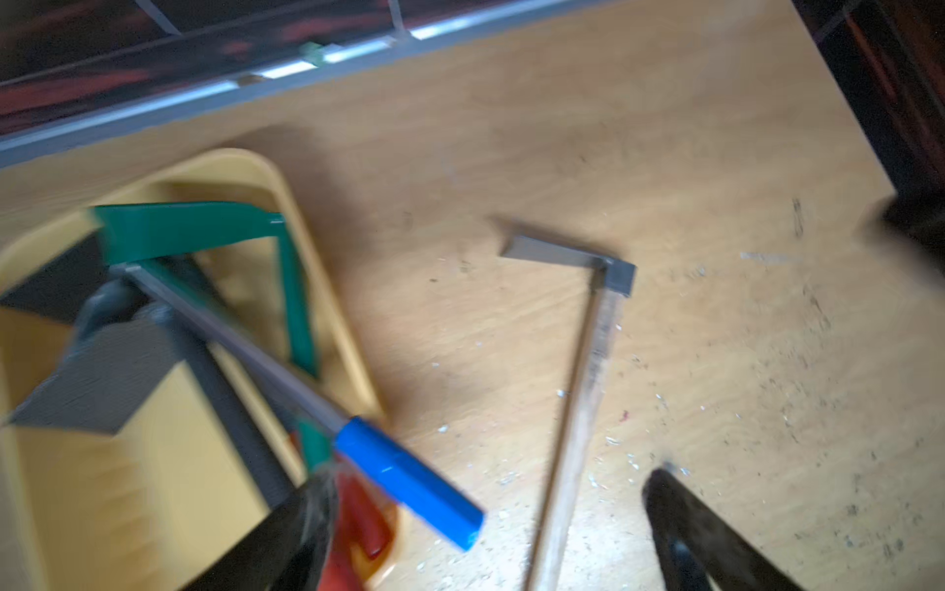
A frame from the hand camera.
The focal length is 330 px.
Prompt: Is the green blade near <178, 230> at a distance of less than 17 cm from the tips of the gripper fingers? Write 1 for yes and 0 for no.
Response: 0

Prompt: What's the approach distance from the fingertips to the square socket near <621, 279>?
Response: roughly 22.6 cm

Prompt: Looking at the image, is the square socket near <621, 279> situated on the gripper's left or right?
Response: right

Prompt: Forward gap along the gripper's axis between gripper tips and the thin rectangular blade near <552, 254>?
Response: roughly 25.7 cm

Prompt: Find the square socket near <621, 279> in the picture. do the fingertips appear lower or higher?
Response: lower

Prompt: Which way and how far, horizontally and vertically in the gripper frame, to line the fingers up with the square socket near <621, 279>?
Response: right 13.2 cm, down 3.9 cm

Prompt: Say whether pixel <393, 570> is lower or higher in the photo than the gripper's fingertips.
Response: lower

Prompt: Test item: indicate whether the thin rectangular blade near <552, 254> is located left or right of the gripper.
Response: right

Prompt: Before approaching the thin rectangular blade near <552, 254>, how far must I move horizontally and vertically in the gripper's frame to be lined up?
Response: right 7.1 cm, down 2.7 cm

